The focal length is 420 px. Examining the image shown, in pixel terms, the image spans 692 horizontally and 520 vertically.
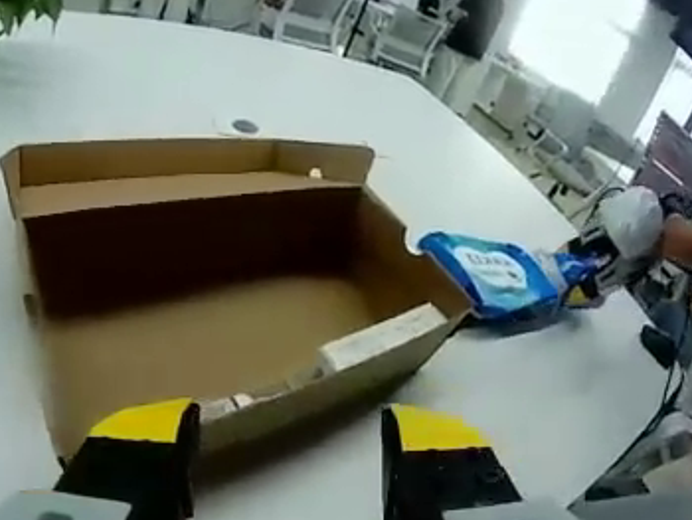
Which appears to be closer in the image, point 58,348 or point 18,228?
point 18,228

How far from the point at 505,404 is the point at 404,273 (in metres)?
0.168

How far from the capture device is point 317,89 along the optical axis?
31.83 inches

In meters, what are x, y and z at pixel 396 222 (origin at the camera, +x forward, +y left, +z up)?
(0.354, -0.043, 0.031)

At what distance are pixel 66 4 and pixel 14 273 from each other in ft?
9.851

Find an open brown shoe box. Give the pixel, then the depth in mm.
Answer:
(214, 291), 331 mm

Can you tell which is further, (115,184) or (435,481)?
(115,184)

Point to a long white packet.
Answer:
(382,343)

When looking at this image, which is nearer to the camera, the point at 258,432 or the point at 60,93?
the point at 258,432

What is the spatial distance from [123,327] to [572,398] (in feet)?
1.505

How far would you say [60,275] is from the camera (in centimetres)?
23.8

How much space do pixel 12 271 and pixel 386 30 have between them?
10.375 feet

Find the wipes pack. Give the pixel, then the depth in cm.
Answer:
[495, 281], 44.1 cm

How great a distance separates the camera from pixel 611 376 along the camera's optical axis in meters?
0.473

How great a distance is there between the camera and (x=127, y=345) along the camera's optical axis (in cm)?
26.2

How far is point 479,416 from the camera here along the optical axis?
34.8cm

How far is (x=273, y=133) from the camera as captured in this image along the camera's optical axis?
58.8 cm

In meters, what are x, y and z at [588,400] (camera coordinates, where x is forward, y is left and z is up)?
(0.419, -0.292, -0.172)

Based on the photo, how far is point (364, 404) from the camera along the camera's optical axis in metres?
0.315

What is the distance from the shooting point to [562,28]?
3.850m

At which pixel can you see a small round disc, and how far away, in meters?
(244, 125), 0.572 meters
